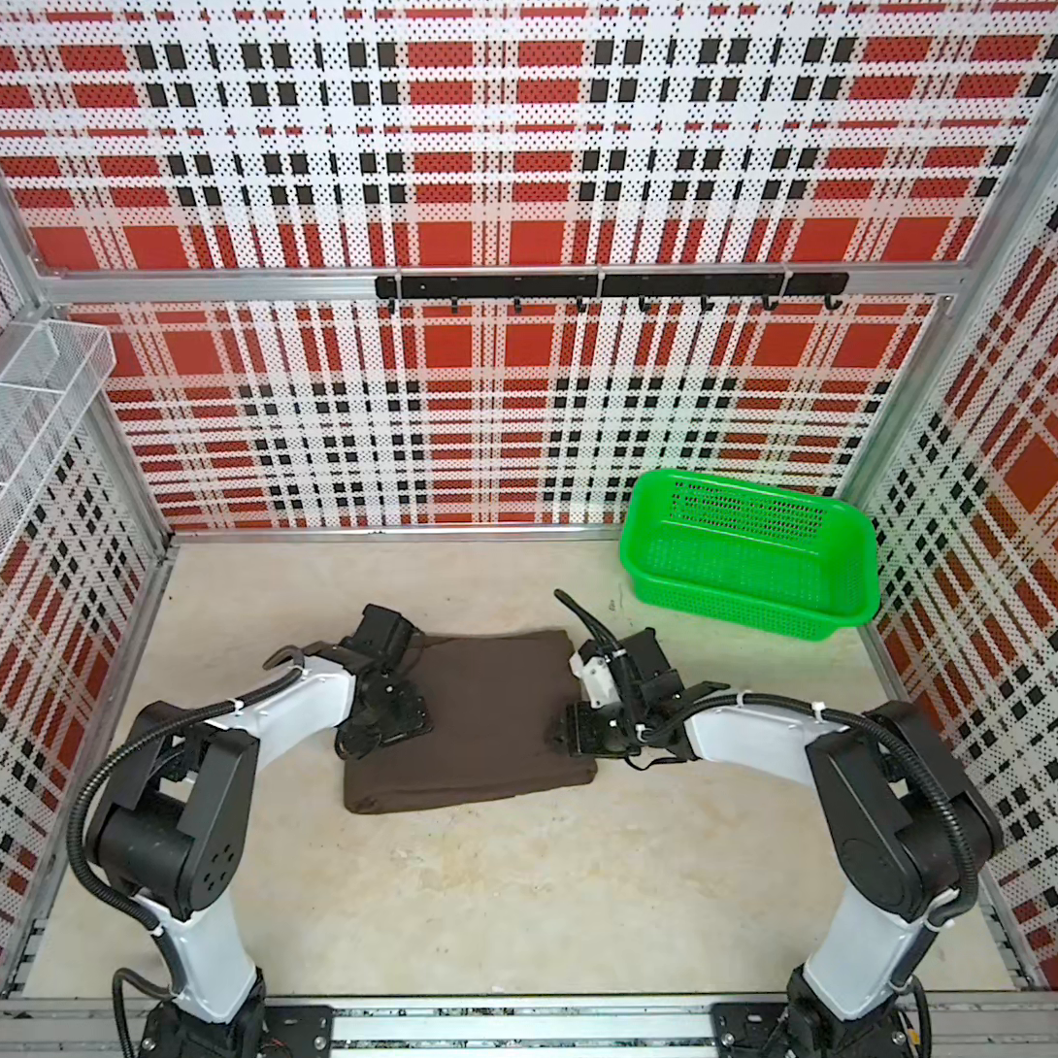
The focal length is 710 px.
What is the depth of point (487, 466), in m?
1.216
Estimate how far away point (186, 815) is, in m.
0.490
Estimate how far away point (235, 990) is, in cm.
63.7
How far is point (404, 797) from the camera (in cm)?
89.2
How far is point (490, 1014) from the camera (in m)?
0.775
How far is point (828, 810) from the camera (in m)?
0.522
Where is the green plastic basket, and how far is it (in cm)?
(782, 559), 119.5 cm
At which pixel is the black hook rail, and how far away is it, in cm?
(517, 287), 90.7 cm
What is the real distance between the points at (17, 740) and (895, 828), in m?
0.955
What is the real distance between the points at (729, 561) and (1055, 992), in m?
0.684
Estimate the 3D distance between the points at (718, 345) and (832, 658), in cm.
49.5
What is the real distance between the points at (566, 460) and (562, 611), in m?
0.459
